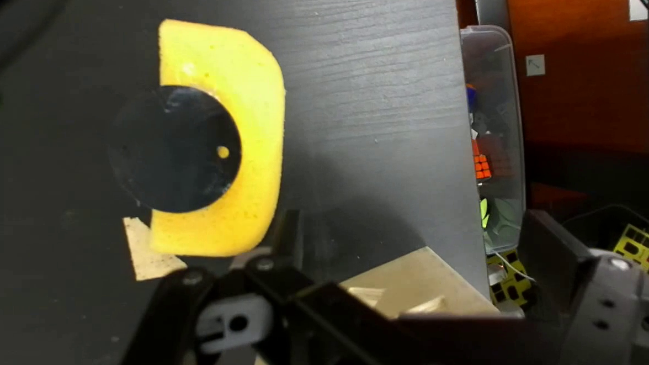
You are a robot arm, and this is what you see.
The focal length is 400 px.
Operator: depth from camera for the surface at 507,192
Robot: About 87.8 cm
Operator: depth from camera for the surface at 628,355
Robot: About 7.4 cm
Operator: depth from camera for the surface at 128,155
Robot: About 22.2 cm
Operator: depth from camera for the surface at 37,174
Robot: About 29.8 cm
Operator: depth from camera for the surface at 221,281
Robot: About 11.5 cm
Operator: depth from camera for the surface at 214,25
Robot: About 29.5 cm
